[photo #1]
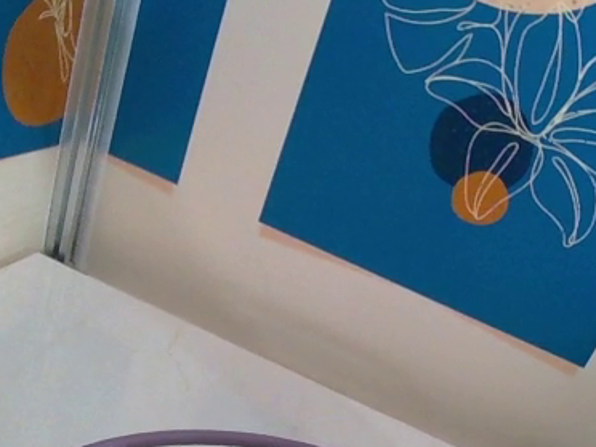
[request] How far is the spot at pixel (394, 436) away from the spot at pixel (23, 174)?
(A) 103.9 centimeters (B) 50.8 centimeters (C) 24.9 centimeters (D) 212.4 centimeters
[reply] (B) 50.8 centimeters
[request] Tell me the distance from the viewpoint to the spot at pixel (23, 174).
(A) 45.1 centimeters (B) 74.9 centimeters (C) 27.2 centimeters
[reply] (B) 74.9 centimeters
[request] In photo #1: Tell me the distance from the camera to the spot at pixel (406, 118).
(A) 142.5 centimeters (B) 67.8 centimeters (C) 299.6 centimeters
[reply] (B) 67.8 centimeters
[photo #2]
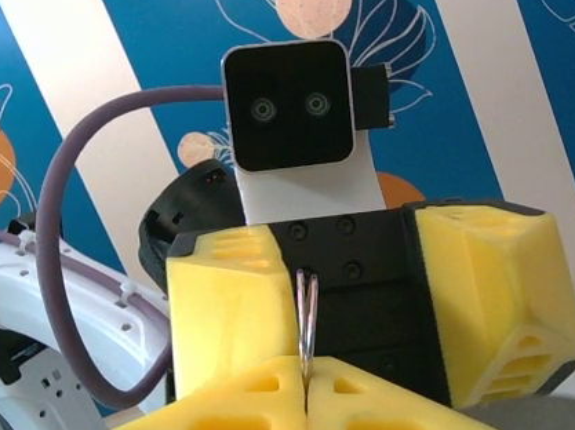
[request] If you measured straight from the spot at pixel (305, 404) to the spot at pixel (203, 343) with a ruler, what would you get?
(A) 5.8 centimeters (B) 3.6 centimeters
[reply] (B) 3.6 centimeters
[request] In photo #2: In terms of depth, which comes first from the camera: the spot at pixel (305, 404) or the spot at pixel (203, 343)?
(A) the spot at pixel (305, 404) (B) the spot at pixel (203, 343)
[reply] (A) the spot at pixel (305, 404)
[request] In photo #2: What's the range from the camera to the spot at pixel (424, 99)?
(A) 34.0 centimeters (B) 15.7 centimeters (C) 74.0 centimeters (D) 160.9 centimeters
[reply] (C) 74.0 centimeters
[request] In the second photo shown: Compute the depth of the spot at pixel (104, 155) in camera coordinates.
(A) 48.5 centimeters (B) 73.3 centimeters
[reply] (B) 73.3 centimeters
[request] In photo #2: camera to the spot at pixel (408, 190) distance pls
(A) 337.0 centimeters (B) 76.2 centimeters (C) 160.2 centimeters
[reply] (B) 76.2 centimeters
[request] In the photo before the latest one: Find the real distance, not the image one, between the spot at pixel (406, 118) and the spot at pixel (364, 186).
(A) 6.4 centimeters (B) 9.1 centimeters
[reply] (B) 9.1 centimeters
